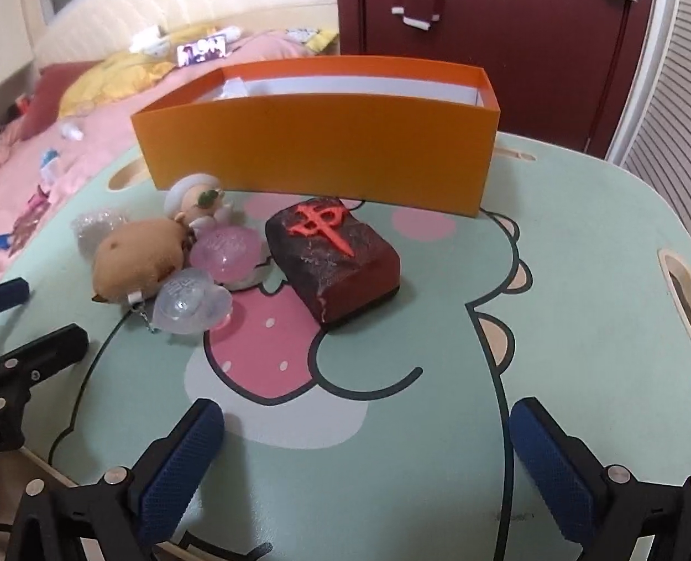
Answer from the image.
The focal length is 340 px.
The camera sees the spot at pixel <177, 417> at a depth of 11 cm.
Ranking the spot at pixel <270, 103> and the spot at pixel <106, 429> by depth, the farther comes out as the spot at pixel <270, 103>.
As the crow flies, the spot at pixel <270, 103> to the spot at pixel <482, 453> is 19 cm.
The straight-line distance between the spot at pixel <580, 299> and the spot at pixel <240, 292> is 17 cm.
From the camera, the spot at pixel <240, 292> is more distant than the spot at pixel <411, 383> by 4 cm.
The vector from the spot at pixel <106, 429> to the spot at pixel <177, 417> has a length of 4 cm.
Looking through the camera, the spot at pixel <580, 299> is about 14 cm away.
